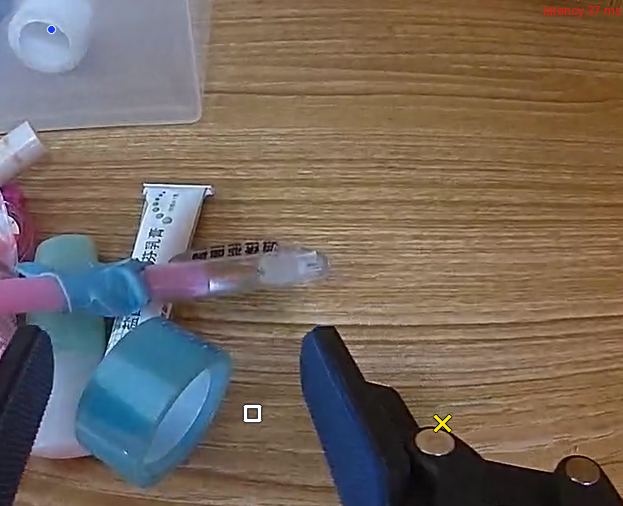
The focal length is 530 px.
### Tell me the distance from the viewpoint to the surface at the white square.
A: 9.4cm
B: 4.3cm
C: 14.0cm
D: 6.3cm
C

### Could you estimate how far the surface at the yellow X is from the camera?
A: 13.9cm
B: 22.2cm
A

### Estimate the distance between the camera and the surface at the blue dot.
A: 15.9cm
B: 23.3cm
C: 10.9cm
A

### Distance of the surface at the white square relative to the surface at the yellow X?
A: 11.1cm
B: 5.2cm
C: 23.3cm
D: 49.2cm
B

